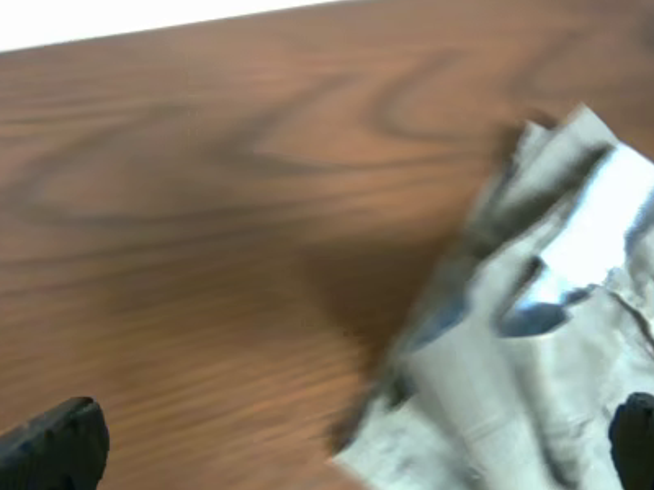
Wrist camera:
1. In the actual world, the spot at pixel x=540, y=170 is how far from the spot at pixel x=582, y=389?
The distance is about 0.146 m.
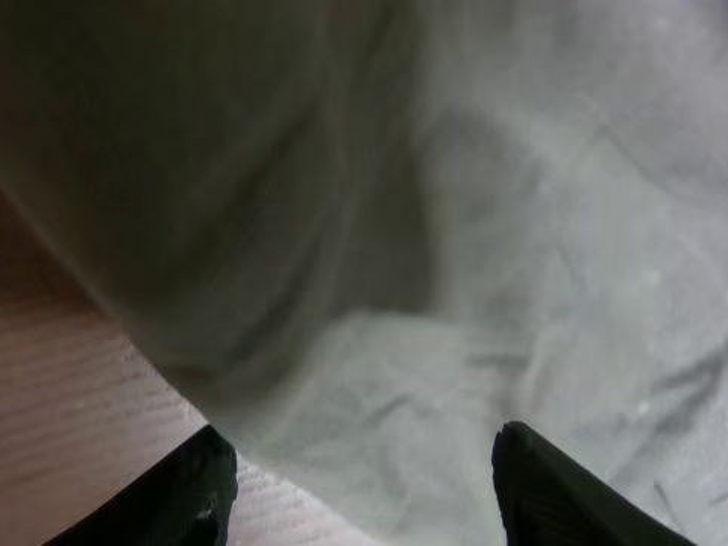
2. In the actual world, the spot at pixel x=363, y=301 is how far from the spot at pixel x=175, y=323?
The distance is about 0.044 m.
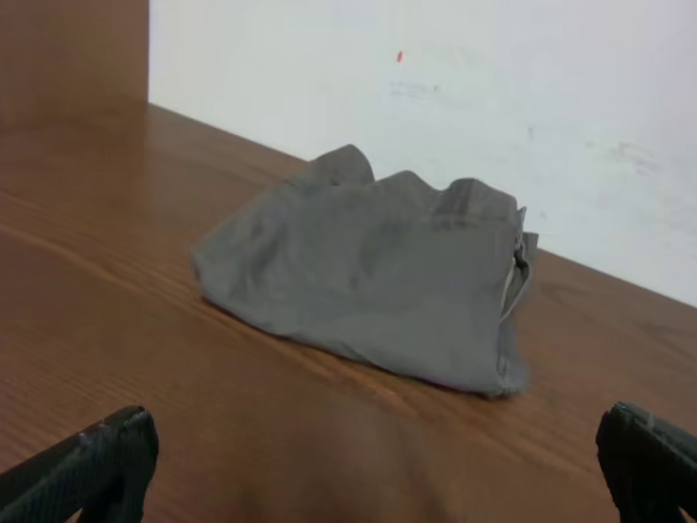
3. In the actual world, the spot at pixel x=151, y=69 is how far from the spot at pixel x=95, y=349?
The distance is about 0.516 m.
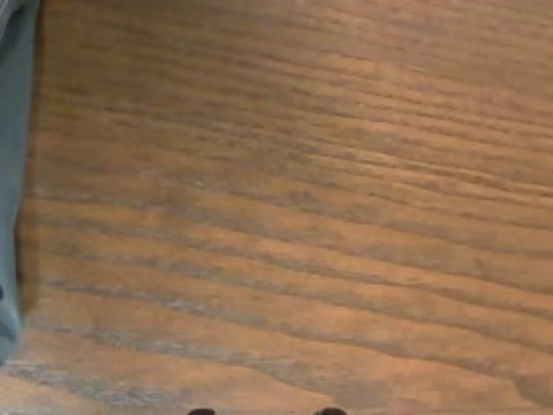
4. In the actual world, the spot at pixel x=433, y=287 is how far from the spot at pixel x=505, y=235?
The distance is about 0.041 m.
